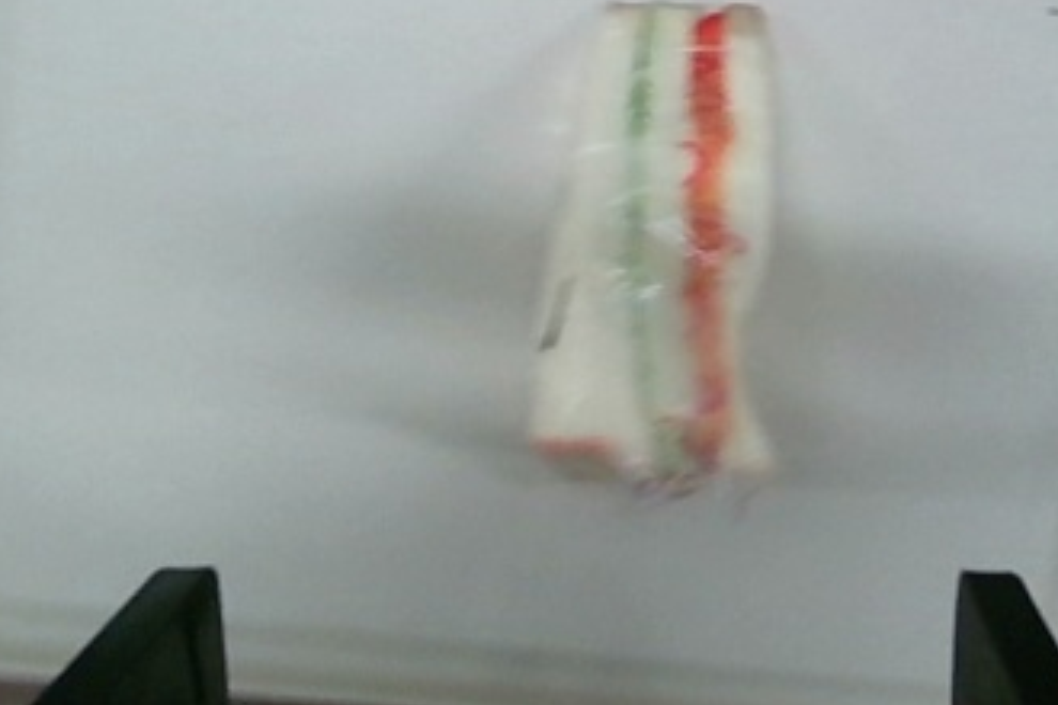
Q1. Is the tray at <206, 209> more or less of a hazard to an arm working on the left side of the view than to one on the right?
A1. more

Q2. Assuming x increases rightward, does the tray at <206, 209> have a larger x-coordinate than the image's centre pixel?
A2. no

